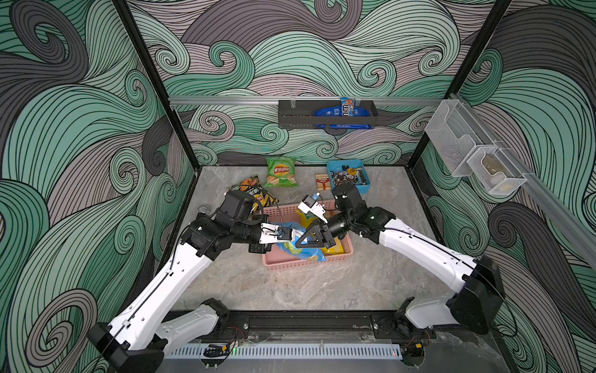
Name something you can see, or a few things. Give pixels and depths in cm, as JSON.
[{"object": "red playing card box", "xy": [323, 183], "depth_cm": 113.5}, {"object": "blue packet on shelf", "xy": [331, 111], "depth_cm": 94.9}, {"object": "small snack packet on shelf", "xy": [347, 103], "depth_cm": 92.5}]
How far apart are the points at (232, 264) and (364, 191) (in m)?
0.703
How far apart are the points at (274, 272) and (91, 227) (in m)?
0.587
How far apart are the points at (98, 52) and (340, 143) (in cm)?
98.5
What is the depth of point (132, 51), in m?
0.791
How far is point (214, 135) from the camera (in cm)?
114.1
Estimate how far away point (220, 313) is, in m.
0.638
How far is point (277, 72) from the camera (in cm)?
90.5
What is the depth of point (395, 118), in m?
1.058
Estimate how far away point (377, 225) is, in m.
0.543
